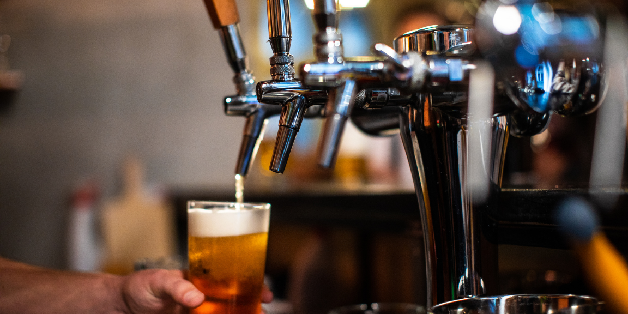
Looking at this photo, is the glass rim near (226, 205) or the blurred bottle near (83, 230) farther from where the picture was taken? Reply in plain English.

In terms of distance to the camera, between the glass rim near (226, 205) and the blurred bottle near (83, 230) the larger belongs to the blurred bottle.

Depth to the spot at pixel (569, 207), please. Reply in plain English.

The distance between the camera and the spot at pixel (569, 207) comes out to 0.6 m.

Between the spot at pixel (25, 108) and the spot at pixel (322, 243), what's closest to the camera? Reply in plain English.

From the camera's viewpoint, the closer of the spot at pixel (25, 108) and the spot at pixel (322, 243) is the spot at pixel (322, 243).

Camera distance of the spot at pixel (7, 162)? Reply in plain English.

The spot at pixel (7, 162) lies at roughly 2.1 m from the camera.

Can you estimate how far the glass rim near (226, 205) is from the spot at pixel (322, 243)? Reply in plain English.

In the real scene, the spot at pixel (322, 243) and the glass rim near (226, 205) are separated by 0.7 m, point to point.

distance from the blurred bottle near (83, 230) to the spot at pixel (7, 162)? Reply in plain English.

Measured in 3D, the distance from the blurred bottle near (83, 230) to the spot at pixel (7, 162) is 0.3 m.

